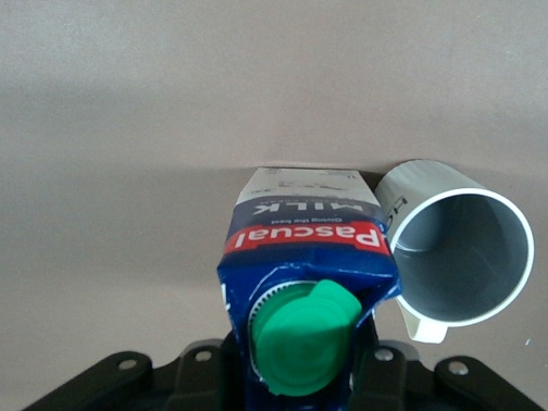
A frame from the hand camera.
From the viewpoint of this photo, the green cap is 12.2 cm away.
Width-wise, the green cap comes in at 3.0 cm.
The image puts the milk at a depth of 13.2 cm.
